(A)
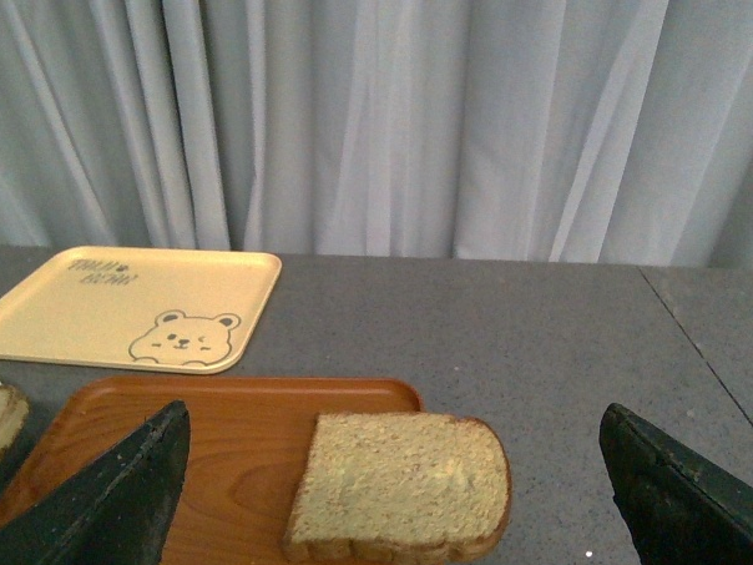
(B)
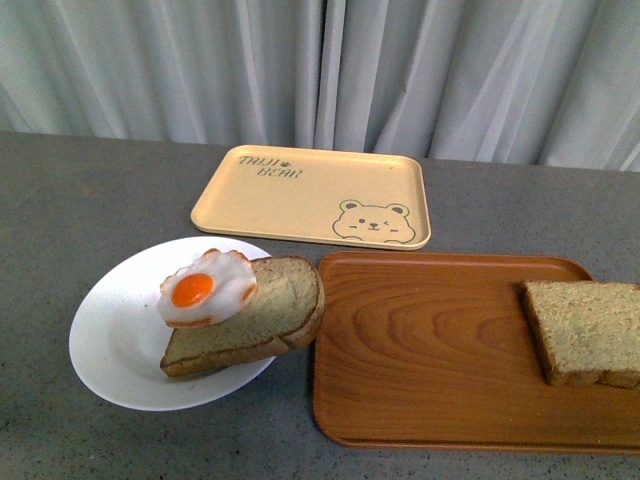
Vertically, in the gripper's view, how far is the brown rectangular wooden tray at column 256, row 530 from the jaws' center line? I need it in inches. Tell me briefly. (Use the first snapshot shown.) Estimate: 9.3 inches down.
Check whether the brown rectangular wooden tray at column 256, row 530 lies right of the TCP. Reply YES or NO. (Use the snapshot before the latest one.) NO
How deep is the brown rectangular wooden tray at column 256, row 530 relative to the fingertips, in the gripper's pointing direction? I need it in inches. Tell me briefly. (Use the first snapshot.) 5.6 inches in the pointing direction.
